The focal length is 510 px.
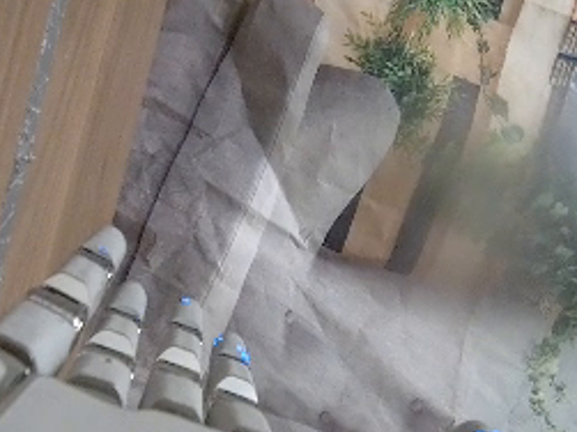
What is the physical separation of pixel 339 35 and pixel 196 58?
0.146 m

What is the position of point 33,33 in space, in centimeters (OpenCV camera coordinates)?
(-12.4, -8.1, 24.6)

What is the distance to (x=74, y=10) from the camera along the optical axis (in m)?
0.295

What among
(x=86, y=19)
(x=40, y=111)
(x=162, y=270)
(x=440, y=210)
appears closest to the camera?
(x=40, y=111)

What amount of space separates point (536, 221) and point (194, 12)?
399mm

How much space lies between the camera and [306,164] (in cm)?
56.3

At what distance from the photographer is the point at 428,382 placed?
55.0 centimetres

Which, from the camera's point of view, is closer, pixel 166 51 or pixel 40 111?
pixel 40 111

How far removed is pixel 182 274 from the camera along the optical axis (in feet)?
1.684

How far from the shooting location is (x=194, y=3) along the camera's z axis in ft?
1.820

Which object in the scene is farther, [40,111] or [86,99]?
[86,99]

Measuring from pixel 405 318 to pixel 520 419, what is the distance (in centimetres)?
15.6

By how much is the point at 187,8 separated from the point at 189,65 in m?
0.053

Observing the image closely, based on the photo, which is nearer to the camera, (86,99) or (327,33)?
(86,99)

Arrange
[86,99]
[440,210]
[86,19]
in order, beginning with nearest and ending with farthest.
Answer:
[86,19], [86,99], [440,210]

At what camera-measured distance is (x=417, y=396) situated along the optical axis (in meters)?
0.544

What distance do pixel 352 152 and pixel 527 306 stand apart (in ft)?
0.793

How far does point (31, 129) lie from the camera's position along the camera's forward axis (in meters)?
0.264

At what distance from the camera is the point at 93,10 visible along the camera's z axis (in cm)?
32.9

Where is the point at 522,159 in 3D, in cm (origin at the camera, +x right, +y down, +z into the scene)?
(22.9, -4.7, 56.4)

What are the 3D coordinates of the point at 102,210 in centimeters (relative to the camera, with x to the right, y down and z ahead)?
(-17.2, -0.4, 45.6)

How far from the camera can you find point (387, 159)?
55.5 centimetres

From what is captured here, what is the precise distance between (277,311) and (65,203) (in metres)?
0.250
